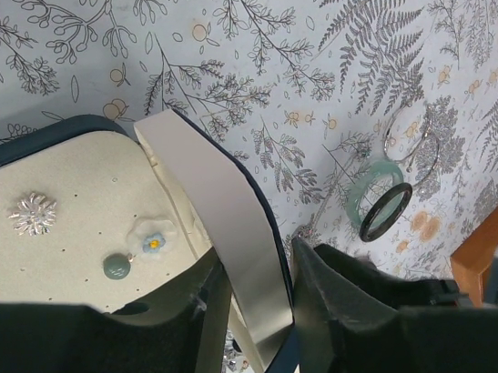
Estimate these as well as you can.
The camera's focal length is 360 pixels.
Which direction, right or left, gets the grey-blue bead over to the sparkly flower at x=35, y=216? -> Left
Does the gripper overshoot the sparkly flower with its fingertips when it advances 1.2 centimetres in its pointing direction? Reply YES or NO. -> NO
